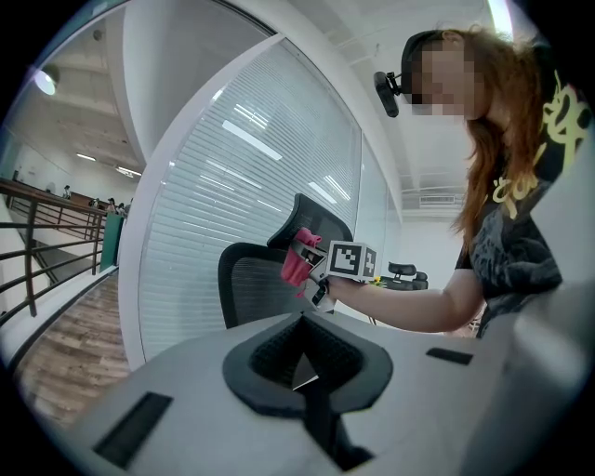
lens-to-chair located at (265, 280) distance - 40.1 cm
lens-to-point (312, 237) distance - 34.4 cm
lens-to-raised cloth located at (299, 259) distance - 33.0 cm
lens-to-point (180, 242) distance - 30.6 cm
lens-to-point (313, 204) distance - 43.3 cm
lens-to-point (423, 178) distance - 258.3 cm
